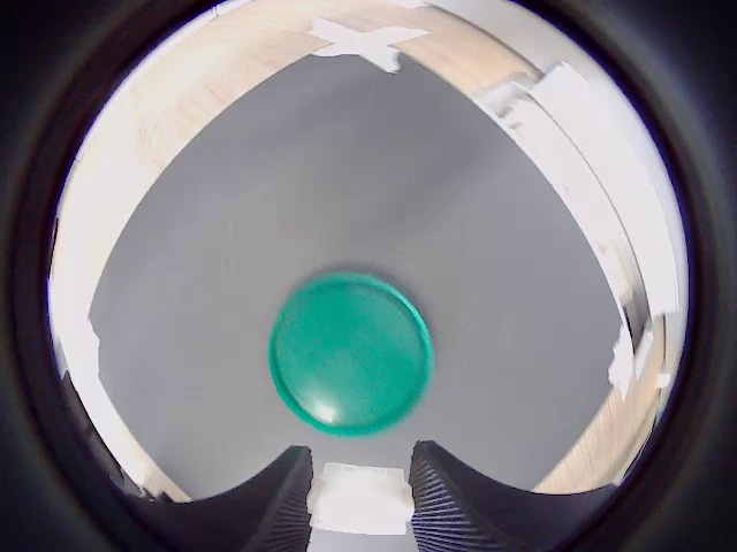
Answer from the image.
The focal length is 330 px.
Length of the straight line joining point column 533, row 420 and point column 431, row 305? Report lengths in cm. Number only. 11.9
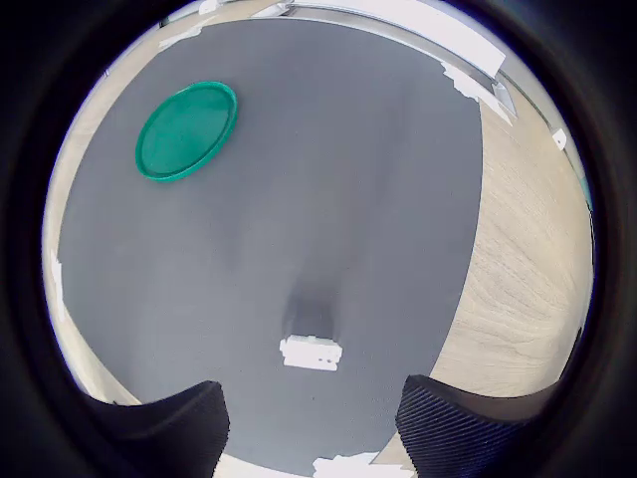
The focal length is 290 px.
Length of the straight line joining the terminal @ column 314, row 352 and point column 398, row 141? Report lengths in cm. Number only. 13.3
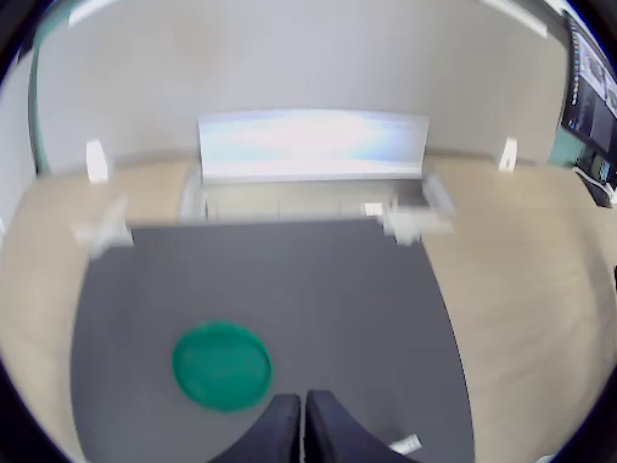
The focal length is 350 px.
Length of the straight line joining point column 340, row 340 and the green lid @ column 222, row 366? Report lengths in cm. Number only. 10.5
